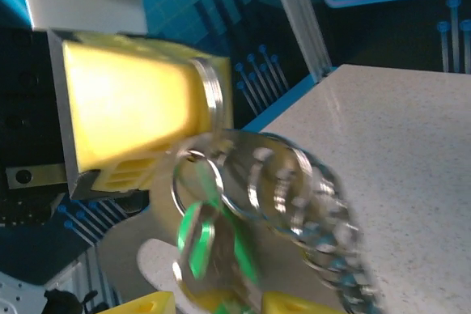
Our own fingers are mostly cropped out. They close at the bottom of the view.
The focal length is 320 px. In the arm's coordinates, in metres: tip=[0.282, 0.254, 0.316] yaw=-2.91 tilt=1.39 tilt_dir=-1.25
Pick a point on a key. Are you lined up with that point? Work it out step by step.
Key: at (200, 239)
Where the gripper would land if it went straight down: below the picture
Gap right in the picture ≈ 0.010 m
Gap up in the picture ≈ 0.002 m
Picture right, in the arm's axes = (cos(yaw), sin(yaw)) = (cos(-2.91), sin(-2.91)) = (-0.973, -0.230)
Picture up, in the arm's axes = (-sin(yaw), cos(yaw)) = (0.230, -0.973)
Move = gap right × picture right + gap up × picture up = 0.010 × (-0.973, -0.230) + 0.002 × (0.230, -0.973) = (-0.009, -0.004) m
Target = tip + move = (0.282, 0.254) + (-0.009, -0.004) = (0.273, 0.250) m
Length of the move = √((-0.009)² + (-0.004)²) = 0.010 m
Lined up (within 0.02 m)? 0.010 < 0.02, so yes
